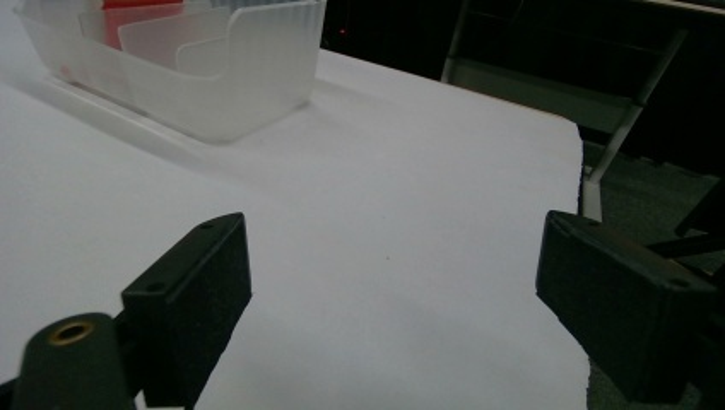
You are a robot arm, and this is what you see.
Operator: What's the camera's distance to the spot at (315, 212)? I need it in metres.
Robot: 0.232 metres
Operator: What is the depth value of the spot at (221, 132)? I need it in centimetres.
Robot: 26.9 centimetres
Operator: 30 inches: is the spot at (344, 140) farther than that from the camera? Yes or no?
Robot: no
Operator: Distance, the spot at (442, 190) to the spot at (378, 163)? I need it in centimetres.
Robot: 5.3 centimetres
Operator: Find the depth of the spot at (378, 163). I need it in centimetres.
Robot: 29.0 centimetres
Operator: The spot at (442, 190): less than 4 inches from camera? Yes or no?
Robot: no
